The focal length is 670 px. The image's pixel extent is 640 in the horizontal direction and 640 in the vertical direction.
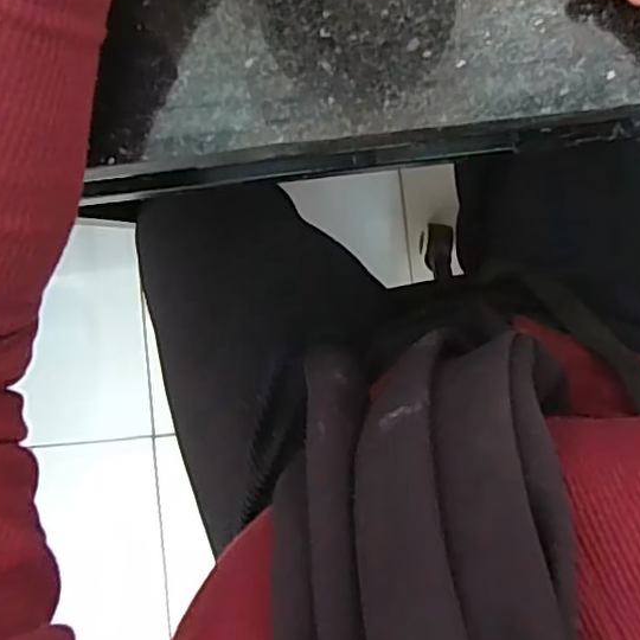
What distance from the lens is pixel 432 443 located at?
222mm

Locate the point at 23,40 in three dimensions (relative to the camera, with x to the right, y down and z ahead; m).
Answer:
(-0.081, -0.076, 0.171)

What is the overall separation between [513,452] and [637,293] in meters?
0.280

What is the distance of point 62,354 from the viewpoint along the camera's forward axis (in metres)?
1.001

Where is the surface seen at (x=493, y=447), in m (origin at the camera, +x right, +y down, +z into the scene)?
(0.052, 0.036, 0.212)

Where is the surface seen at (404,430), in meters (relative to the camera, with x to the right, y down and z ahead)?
(0.028, 0.034, 0.233)

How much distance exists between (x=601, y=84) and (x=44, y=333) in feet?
2.939

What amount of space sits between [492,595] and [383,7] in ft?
0.588

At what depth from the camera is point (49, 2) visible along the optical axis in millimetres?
175

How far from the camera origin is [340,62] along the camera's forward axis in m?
0.222

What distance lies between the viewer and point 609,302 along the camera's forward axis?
1.425ft

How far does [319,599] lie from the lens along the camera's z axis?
0.642 ft

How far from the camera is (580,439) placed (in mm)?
235

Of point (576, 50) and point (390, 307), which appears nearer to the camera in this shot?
point (576, 50)

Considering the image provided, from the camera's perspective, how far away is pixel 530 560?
0.584ft

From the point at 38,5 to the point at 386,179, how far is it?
80.3 centimetres

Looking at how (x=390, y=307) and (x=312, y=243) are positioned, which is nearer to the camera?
(x=390, y=307)

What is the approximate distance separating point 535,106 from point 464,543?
0.456ft

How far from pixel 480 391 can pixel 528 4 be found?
13.6 centimetres

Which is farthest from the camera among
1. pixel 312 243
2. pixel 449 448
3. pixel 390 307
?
pixel 312 243

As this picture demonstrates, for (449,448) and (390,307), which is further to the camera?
(390,307)

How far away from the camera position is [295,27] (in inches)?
8.69

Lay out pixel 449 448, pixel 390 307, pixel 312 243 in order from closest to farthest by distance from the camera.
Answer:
pixel 449 448
pixel 390 307
pixel 312 243
